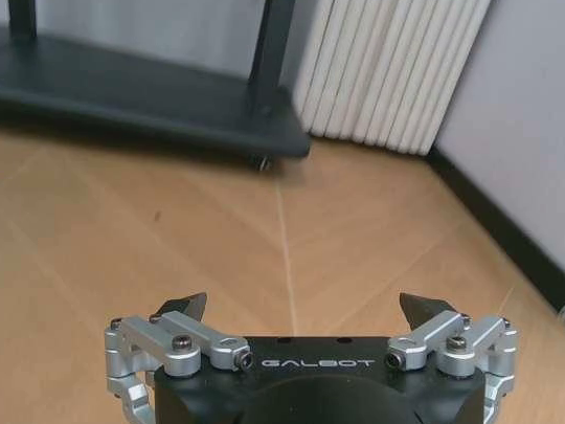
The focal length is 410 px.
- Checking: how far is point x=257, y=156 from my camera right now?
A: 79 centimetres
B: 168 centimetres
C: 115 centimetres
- A
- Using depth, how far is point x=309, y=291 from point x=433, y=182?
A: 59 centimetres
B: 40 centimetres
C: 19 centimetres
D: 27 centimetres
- A
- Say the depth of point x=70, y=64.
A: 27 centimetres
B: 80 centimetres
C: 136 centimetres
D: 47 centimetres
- B
